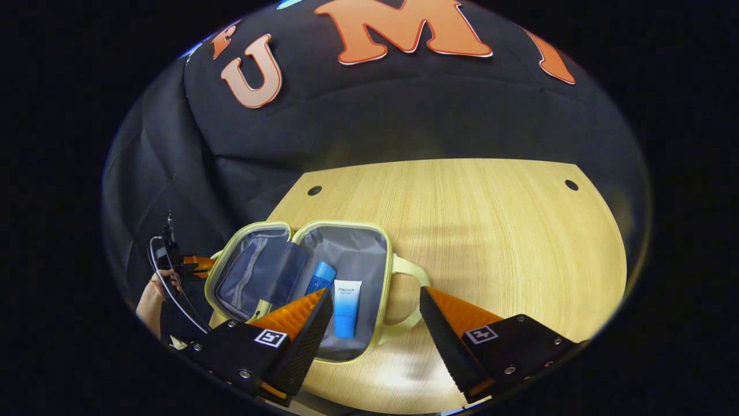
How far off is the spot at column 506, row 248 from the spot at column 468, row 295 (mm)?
about 139 mm
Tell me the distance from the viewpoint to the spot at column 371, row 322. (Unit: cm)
about 26.3 cm
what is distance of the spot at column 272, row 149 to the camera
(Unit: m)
about 0.602 m
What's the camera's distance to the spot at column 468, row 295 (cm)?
about 27.1 cm
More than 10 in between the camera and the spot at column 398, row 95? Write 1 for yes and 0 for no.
1
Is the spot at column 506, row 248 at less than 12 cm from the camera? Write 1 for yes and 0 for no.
0
